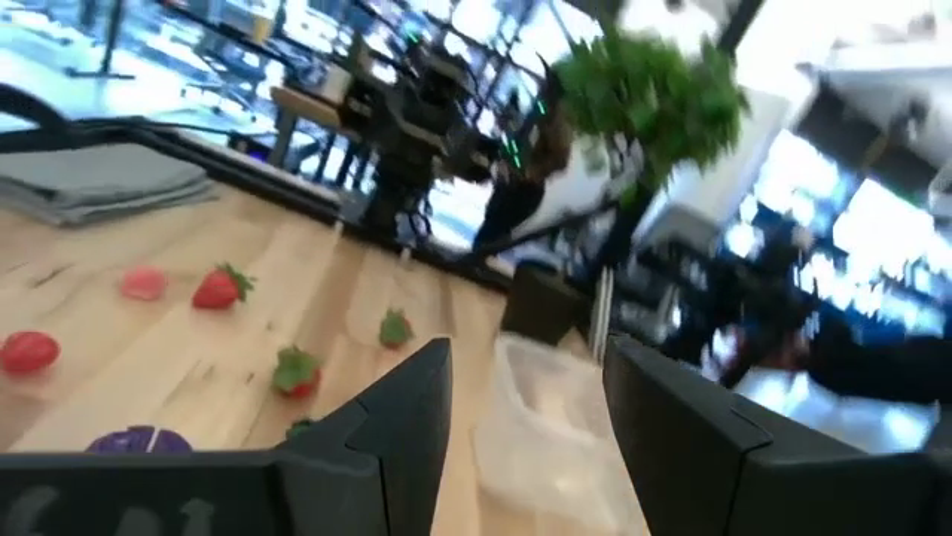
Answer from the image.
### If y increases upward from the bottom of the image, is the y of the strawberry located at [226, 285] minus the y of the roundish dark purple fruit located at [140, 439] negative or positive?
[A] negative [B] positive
[B] positive

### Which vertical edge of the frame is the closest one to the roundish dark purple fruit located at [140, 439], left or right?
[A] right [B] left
[B] left

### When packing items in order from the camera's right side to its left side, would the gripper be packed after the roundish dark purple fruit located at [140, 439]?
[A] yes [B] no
[B] no

